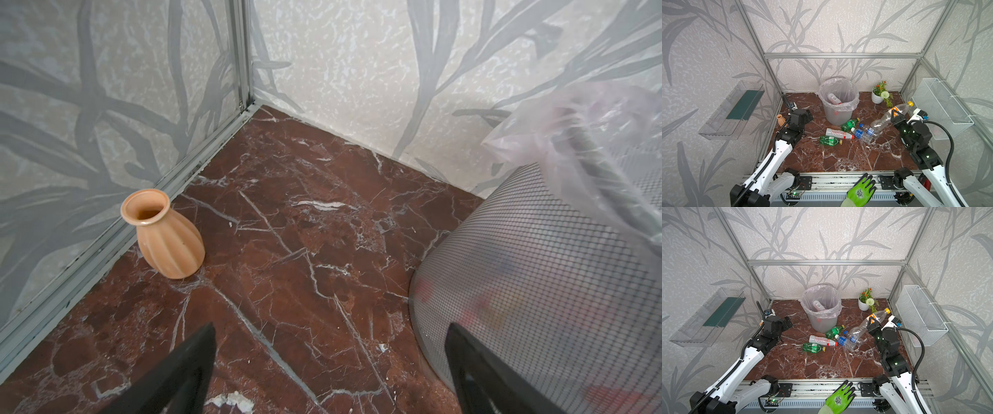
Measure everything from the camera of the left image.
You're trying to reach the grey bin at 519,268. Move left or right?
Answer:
I'm going with right.
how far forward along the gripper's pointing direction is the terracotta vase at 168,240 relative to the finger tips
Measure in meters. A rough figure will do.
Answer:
0.14 meters ahead.
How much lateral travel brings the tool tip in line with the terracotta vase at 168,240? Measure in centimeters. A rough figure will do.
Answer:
Roughly 17 centimeters to the left for the terracotta vase at 168,240.
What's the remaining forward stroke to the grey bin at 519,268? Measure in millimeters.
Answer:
Estimated 84 millimeters.
